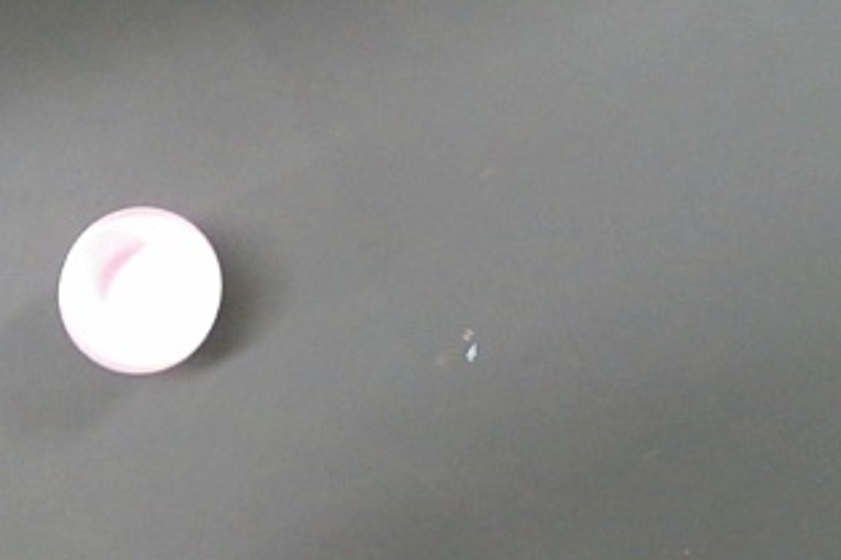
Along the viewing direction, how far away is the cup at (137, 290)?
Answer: 541 mm
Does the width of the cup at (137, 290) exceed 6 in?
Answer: No
